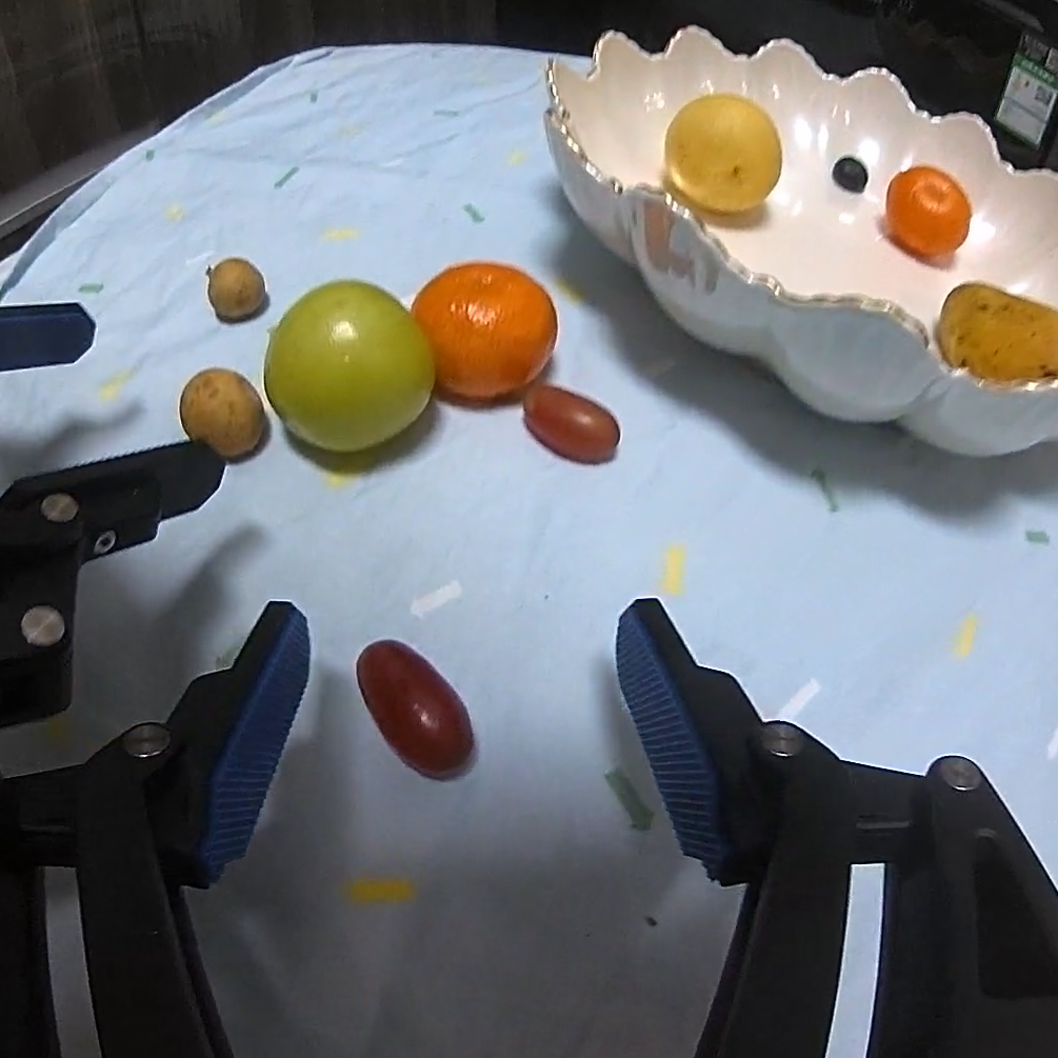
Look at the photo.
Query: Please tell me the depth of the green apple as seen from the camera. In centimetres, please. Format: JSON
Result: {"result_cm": 16.5}
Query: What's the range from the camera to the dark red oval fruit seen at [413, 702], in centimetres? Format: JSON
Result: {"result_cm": 13.0}
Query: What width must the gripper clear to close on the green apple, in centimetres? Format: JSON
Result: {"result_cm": 4.5}
